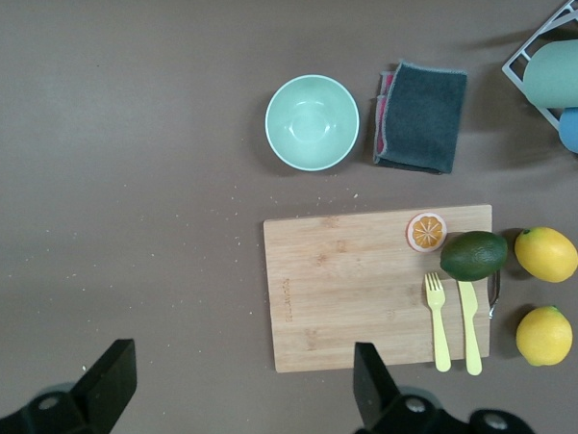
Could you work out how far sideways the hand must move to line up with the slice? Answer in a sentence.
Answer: It comes to 236 millimetres to the right.
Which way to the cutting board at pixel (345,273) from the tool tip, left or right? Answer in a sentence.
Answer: I'd say right.
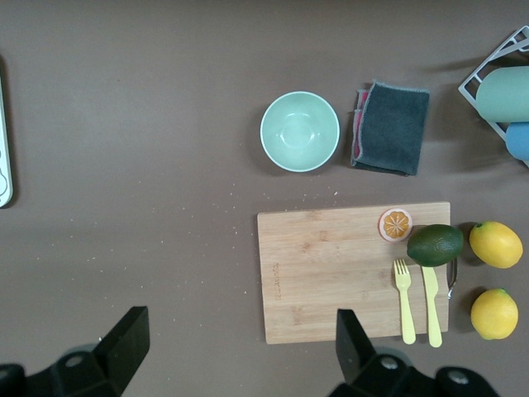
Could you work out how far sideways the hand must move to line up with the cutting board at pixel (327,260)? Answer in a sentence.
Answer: It comes to 120 millimetres to the right.
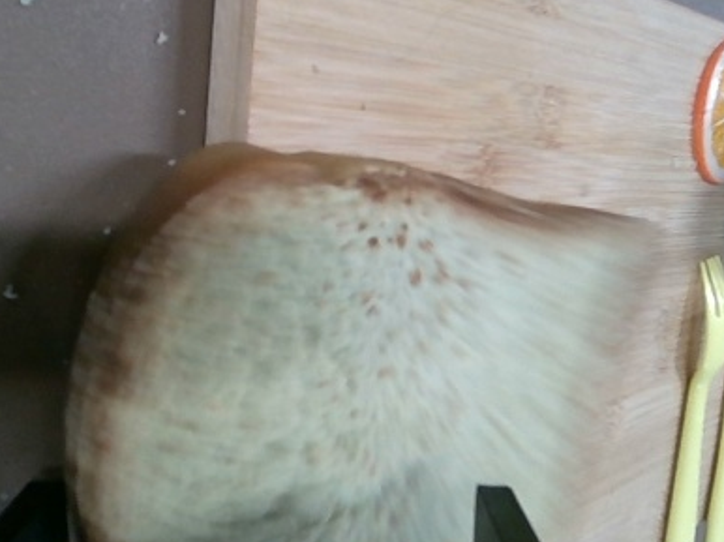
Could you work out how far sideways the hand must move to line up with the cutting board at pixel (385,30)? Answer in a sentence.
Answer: It comes to 25 millimetres to the right.
